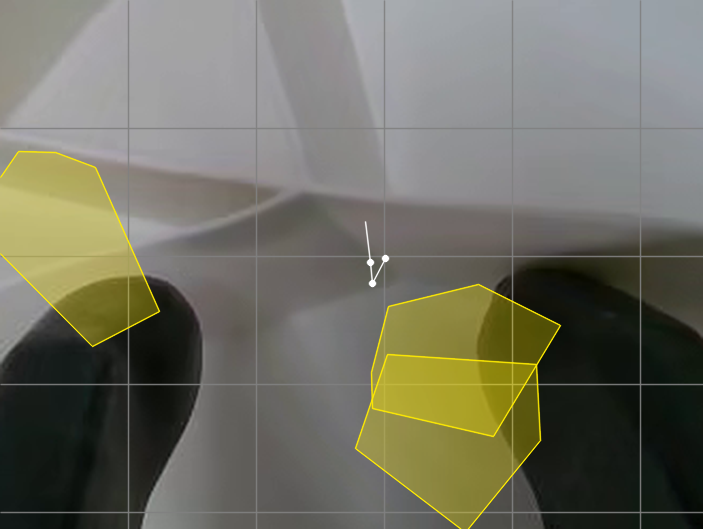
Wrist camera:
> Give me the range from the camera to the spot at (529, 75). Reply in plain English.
Close to 0.112 m.
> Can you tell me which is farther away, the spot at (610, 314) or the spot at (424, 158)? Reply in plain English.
The spot at (424, 158).
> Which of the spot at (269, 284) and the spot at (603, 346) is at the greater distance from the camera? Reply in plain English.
The spot at (269, 284) is further.
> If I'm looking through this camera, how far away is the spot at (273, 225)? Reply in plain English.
Maybe 0.111 m.
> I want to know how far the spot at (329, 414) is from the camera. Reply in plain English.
It's 0.111 m away.
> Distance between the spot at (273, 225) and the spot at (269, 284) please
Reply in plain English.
Roughly 0.008 m.
